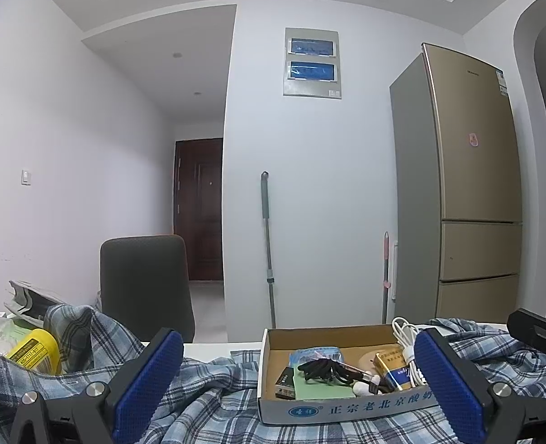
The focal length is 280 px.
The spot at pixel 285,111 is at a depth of 1454 millimetres.
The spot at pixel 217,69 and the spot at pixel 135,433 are 2994 millimetres apart.
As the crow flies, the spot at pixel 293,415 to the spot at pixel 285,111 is 1460 millimetres.
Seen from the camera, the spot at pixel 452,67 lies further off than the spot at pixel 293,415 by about 689 millimetres.
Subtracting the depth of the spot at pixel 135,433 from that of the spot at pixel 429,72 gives 888 millimetres.
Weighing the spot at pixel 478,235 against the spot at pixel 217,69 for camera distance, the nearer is the spot at pixel 478,235.
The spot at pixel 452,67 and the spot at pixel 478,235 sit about 779 millimetres from each other.
